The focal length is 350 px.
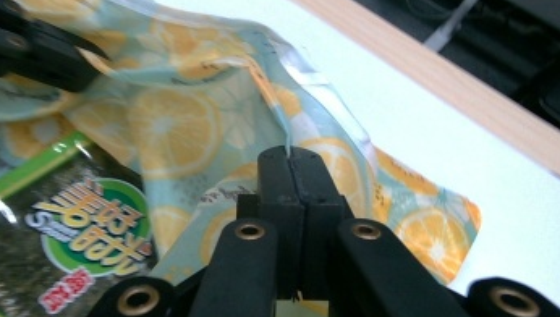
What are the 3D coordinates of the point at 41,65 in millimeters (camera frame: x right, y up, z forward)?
(-110, 43, 153)

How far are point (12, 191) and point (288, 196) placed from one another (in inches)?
6.08

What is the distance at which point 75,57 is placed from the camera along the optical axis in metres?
0.160

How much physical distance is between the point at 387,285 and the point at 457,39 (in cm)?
180.0

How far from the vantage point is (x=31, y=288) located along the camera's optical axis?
0.477ft

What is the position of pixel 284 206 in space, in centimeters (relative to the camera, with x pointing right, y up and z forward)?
(0.1, -1.0, 7.8)

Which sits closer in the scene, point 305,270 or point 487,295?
point 487,295

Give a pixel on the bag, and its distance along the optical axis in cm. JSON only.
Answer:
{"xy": [190, 122], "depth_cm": 16.5}

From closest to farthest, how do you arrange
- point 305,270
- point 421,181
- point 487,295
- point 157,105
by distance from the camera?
1. point 487,295
2. point 305,270
3. point 157,105
4. point 421,181

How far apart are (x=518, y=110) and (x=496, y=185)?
13.2 centimetres

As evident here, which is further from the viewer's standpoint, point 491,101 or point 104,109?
point 491,101

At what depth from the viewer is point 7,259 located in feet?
0.486

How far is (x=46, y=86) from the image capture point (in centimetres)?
16.8

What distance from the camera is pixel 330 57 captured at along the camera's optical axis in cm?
30.6

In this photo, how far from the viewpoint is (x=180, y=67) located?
160mm

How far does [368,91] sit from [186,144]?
7.21 inches

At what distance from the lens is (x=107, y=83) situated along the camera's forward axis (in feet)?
0.566

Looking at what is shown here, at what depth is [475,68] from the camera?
59.80 inches
